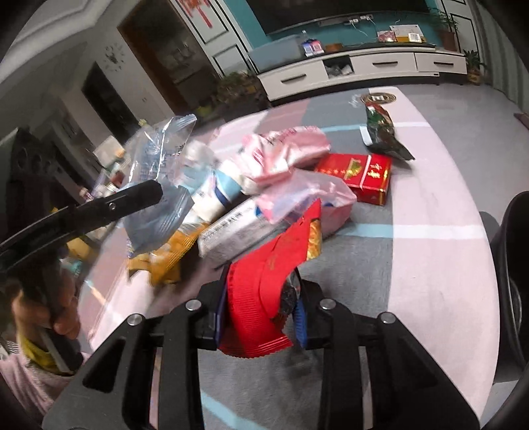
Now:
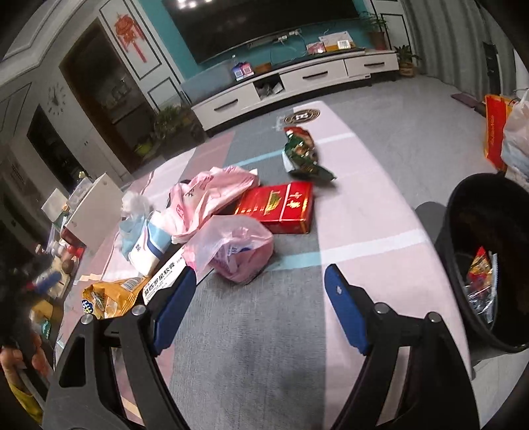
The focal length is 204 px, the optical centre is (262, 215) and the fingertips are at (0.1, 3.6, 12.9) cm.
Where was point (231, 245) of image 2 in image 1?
[317, 197]
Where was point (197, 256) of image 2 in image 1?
[275, 205]
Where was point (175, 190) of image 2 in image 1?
[252, 138]
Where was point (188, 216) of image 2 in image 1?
[267, 164]
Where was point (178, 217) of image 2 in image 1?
[256, 163]
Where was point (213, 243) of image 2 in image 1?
[297, 193]
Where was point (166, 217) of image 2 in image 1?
[240, 164]
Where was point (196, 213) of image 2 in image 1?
[277, 161]
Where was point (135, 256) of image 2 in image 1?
[197, 202]
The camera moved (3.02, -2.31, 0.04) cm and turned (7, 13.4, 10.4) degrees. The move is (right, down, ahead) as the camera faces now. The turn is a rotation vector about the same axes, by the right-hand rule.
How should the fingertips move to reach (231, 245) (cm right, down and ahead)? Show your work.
In image 1: (317, 197)
Lens distortion: small
Corrected for the turn = (317, 197) rotated by (-7, -13.4, -10.4) degrees = (266, 217)
Disparity in x = 266 - 231 = 35 px
Pixels from centre = 266 - 262 = 4 px
Depth = (focal length · move right - pixels from centre · move ahead) / disparity = (204 · 3.02 - 4 · 0.04) / 35 = (616.08 - 0.16) / 35 = 615.92 / 35 = 17.6 cm
Right of the camera = (x - centre x) · depth / focal length = (231 - 262) · 17.6 / 204 = -2.7 cm
Down from the camera = (y - centre y) · depth / focal length = (245 - 215) · 17.6 / 204 = 2.6 cm
From the fingertips = (right, down, depth) - fingertips = (-2.7, 2.6, 17.6) - (0.1, 3.6, 12.9) = (-2.8, -1.0, 4.7) cm
Between the fingers? no
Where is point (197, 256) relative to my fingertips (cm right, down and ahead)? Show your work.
In image 1: (275, 205)
Lens distortion: too large to triangulate
Depth ≈ 17.0 cm
Right of the camera ≈ -5.7 cm
Down from the camera ≈ 3.7 cm
From the fingertips = (right, down, depth) - fingertips = (-5.7, 3.7, 17.0) - (0.1, 3.6, 12.9) = (-5.8, 0.1, 4.1) cm
Between the fingers? no
